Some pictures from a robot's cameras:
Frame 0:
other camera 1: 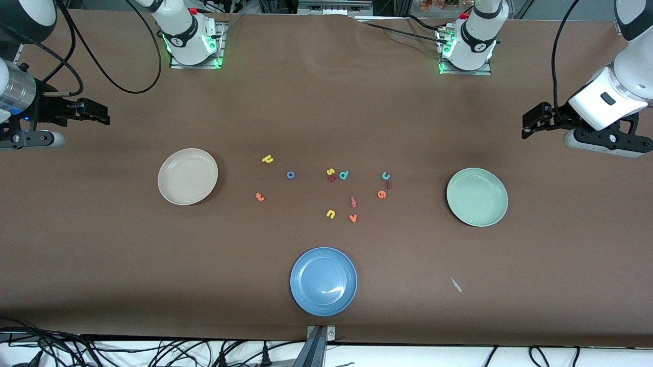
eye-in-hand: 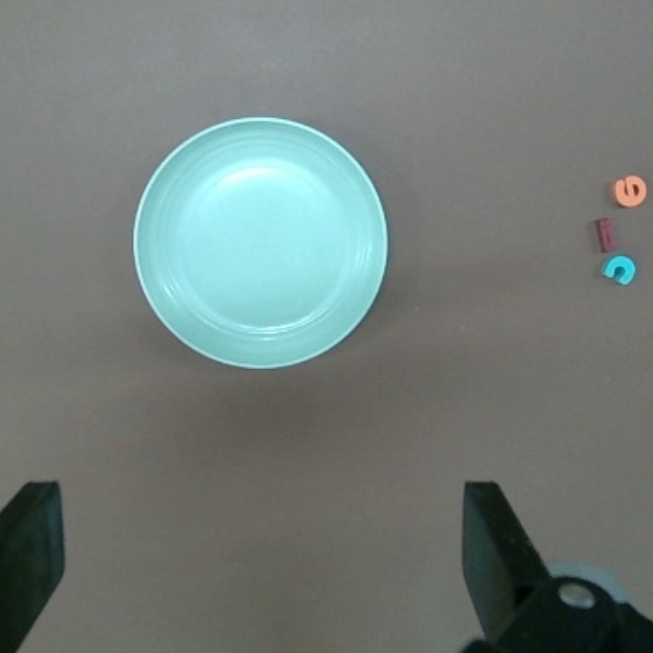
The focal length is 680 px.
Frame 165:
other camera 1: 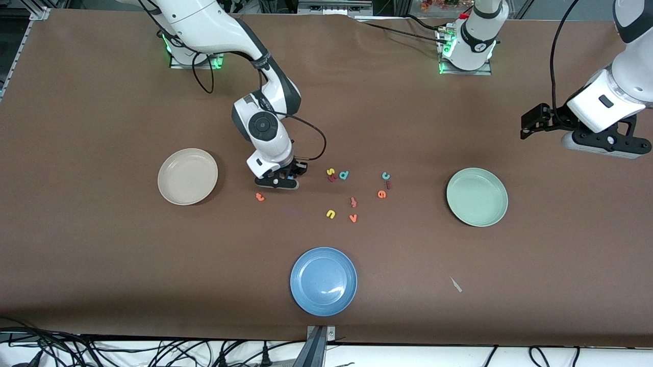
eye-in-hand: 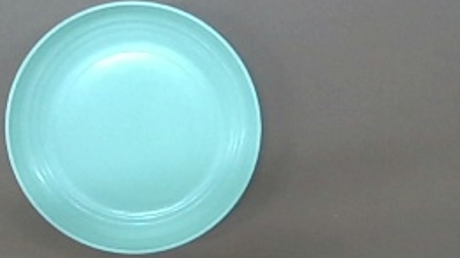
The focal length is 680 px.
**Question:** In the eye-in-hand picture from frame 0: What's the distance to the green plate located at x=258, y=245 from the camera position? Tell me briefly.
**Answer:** Somewhere near 21.8 in.

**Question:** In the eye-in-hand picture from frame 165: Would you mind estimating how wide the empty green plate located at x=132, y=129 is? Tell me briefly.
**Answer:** Somewhere near 7.8 in.

